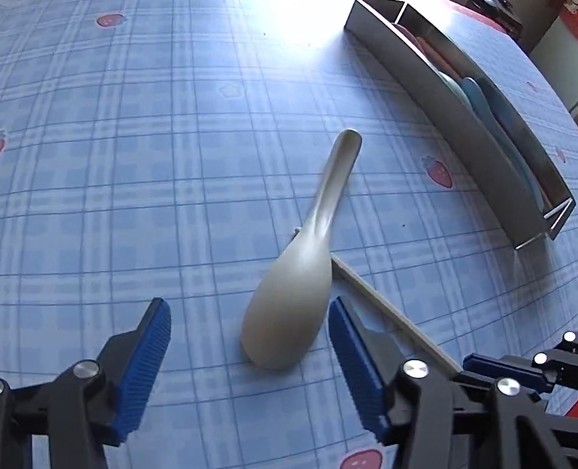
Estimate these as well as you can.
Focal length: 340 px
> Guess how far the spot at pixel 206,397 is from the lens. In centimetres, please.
13.9 centimetres
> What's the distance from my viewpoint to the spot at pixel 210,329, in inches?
6.0 inches
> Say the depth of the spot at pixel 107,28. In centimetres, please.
22.1 centimetres
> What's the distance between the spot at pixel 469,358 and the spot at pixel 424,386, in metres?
0.131 metres
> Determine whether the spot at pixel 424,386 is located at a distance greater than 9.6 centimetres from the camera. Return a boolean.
false
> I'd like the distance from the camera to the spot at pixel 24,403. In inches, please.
2.2 inches
